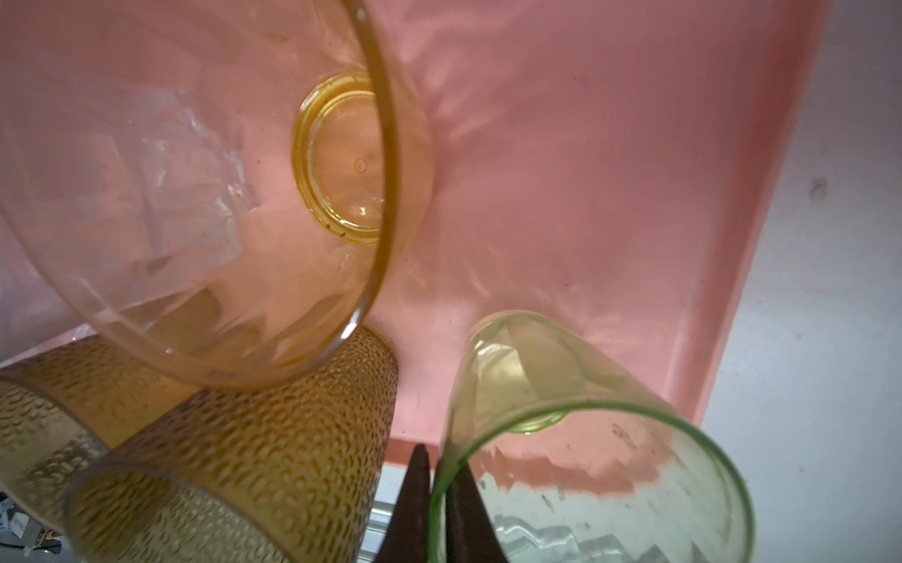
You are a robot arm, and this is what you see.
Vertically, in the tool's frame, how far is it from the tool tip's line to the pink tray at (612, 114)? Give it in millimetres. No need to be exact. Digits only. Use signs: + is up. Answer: 87
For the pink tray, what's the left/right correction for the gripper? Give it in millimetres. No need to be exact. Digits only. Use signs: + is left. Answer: -65
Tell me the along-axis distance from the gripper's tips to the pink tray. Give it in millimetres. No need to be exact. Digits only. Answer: 68
